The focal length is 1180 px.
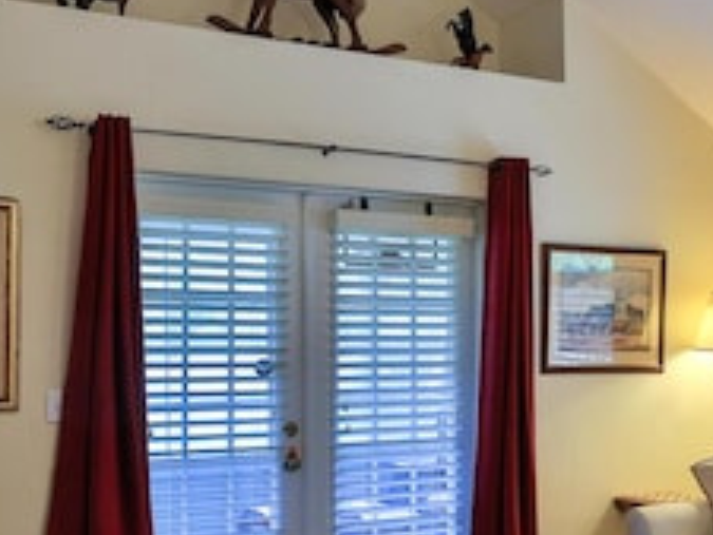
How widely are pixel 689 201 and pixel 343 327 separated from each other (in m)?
1.91

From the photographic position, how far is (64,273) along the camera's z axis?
14.6ft

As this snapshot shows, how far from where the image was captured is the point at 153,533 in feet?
14.9

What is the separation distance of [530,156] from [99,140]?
1.89m

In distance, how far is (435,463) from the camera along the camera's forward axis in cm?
517

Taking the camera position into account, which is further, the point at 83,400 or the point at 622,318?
the point at 622,318

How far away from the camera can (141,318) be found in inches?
176

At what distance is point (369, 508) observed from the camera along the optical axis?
5.02 metres

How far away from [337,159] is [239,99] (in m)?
0.45

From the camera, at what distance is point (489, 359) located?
16.5ft

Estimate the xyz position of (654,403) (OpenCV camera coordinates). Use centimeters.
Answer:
(144, 66, 552)

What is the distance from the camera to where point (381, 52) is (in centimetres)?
512

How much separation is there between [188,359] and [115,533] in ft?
2.44

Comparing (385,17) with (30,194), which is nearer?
(30,194)

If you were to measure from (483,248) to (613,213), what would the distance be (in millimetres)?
735

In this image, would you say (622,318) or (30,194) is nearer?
(30,194)

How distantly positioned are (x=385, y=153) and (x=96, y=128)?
117cm

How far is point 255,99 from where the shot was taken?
480 cm

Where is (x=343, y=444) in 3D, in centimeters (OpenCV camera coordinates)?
(-5, 75, 498)

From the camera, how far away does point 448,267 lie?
17.2 feet

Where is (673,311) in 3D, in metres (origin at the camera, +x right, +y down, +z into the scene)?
(1.55, 0.21, 5.61)
